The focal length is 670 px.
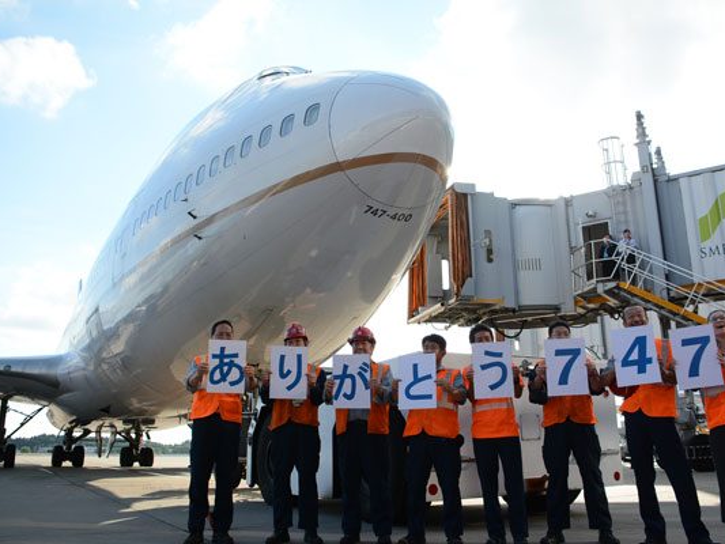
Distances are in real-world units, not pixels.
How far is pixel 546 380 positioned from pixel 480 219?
380 inches

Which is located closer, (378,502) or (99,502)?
(378,502)

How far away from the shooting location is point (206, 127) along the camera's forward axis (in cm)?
832

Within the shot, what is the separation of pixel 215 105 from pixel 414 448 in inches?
224

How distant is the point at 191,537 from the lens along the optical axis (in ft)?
16.1

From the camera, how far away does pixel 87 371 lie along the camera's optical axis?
12.8 m

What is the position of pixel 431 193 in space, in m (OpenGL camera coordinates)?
(0.66, 0.75, -6.35)

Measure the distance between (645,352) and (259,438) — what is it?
4275 mm

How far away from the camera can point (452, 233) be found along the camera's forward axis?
566 inches

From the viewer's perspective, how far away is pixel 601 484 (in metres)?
5.24

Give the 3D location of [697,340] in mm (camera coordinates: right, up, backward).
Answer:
(2415, -496, -4805)

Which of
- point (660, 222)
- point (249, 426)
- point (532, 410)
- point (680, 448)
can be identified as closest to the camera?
point (680, 448)

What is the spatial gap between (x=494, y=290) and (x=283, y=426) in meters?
9.65

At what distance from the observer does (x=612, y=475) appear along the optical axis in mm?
6536

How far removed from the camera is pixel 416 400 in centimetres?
526

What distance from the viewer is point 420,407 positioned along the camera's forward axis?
17.1ft

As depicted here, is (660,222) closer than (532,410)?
No

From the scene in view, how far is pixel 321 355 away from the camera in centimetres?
797

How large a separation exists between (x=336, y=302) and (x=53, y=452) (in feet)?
47.9

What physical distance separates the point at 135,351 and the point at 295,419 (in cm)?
515

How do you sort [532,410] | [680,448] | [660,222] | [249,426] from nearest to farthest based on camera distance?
[680,448] → [532,410] → [249,426] → [660,222]

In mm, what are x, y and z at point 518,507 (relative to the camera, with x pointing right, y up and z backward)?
(1170, -1766, -4985)

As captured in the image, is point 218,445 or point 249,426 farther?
point 249,426
